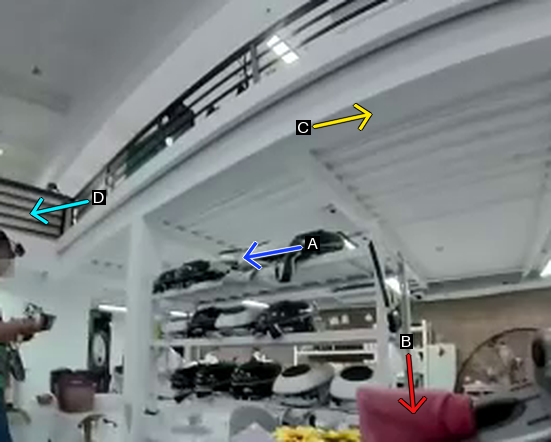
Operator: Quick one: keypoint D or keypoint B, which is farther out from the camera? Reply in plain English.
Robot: Keypoint D, it's more distant.
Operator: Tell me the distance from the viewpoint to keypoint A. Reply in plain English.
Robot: It's about 2.10 m away.
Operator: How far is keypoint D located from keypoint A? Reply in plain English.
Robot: approx 3.88 m
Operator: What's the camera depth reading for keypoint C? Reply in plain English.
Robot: Roughly 2.00 m from the viewpoint.
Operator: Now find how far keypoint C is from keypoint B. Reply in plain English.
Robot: 2.03 m or so.
